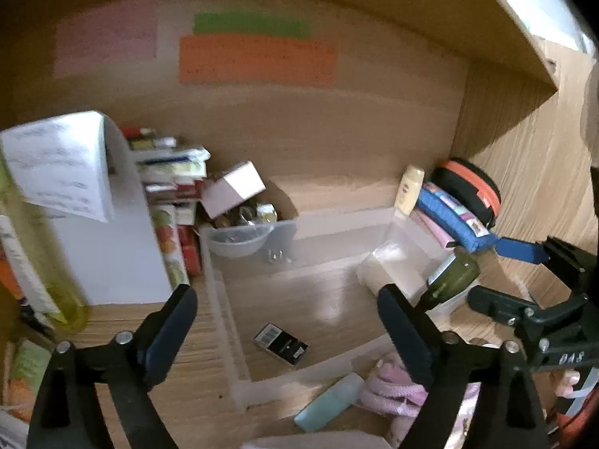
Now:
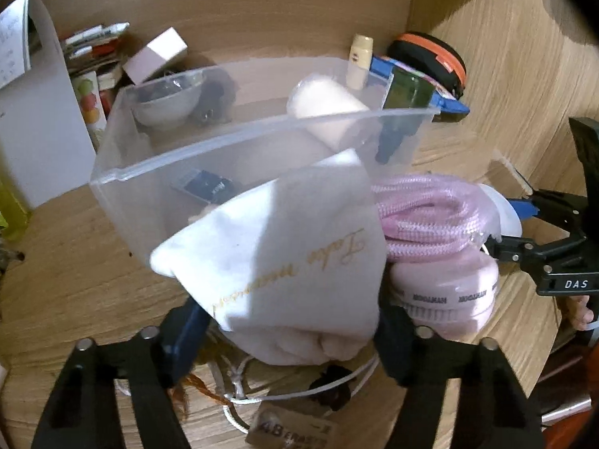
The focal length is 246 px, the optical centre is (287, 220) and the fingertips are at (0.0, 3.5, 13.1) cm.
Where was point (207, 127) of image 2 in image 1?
[274, 265]
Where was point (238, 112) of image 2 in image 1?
[301, 250]
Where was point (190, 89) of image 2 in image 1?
[264, 235]
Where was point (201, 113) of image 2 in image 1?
[270, 252]
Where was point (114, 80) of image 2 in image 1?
[193, 216]
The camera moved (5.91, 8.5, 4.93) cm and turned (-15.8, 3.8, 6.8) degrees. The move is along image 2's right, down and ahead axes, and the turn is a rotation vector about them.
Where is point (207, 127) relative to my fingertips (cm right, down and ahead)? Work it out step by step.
Same point in image 1: (274, 265)
Lens distortion: too large to triangulate
Depth: about 25.7 cm
Right of the camera: about -9.2 cm
Down from the camera: about -10.6 cm
Offset = (right, down, depth) - fingertips = (-9.2, -10.6, 25.7) - (0.0, 3.5, 13.1) = (-9.2, -14.1, 12.6) cm
Between the fingers? no
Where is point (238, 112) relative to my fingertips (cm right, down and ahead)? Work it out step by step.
Same point in image 1: (301, 250)
Lens distortion: too large to triangulate
Depth: about 25.9 cm
Right of the camera: about -5.6 cm
Down from the camera: about -12.4 cm
Offset = (right, down, depth) - fingertips = (-5.6, -12.4, 25.9) - (0.0, 3.5, 13.1) = (-5.6, -15.9, 12.8) cm
Between the fingers? no
